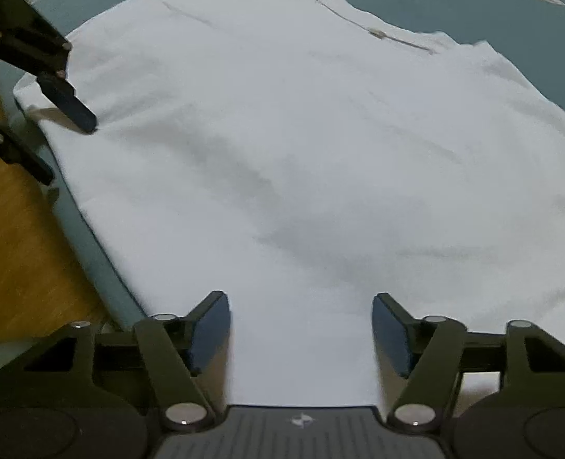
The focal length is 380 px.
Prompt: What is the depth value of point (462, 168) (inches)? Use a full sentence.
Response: The estimated depth of point (462, 168) from the camera is 7.9 in.

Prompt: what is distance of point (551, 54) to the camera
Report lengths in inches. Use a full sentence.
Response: Point (551, 54) is at a depth of 10.5 in.

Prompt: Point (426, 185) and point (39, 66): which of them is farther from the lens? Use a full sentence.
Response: Between point (426, 185) and point (39, 66), the one lying at greater depth is point (39, 66).

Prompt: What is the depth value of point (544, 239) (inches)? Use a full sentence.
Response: Along the camera's viewing axis, point (544, 239) is 6.7 in out.

